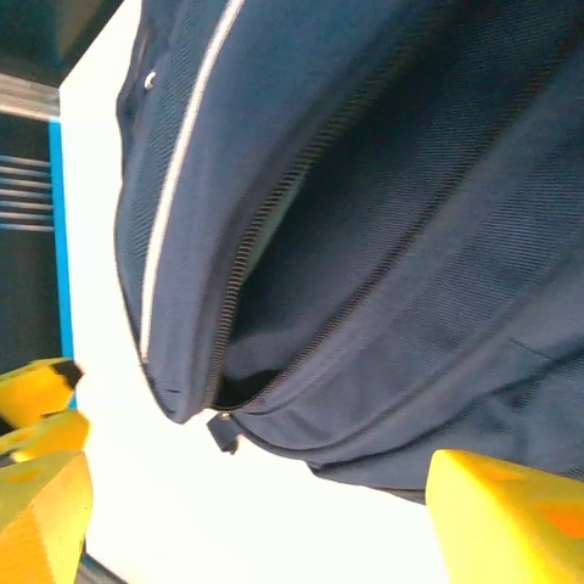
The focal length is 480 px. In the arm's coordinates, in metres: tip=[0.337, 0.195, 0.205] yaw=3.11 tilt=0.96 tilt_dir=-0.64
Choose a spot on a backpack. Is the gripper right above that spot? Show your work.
Backpack: pixel (377, 234)
Spot straight below the gripper: (504, 399)
Error right in the picture ~ -0.023 m
Error up in the picture ~ 0.057 m
Picture right, in the arm's axes = (cos(yaw), sin(yaw)) = (cos(3.11), sin(3.11)) = (-1.000, 0.032)
Picture up, in the arm's axes = (-sin(yaw), cos(yaw)) = (-0.032, -1.000)
Move = error right * picture right + error up * picture up = -0.023 * (-1.000, 0.032) + 0.057 * (-0.032, -1.000) = (0.021, -0.058) m
Target = tip + move = (0.337, 0.195) + (0.021, -0.058) = (0.358, 0.137) m
Distance to move = sqrt(0.021**2 + (-0.058)**2) = 0.062 m
Lined up (within 0.02 m)? 0.062 >= 0.02, so no
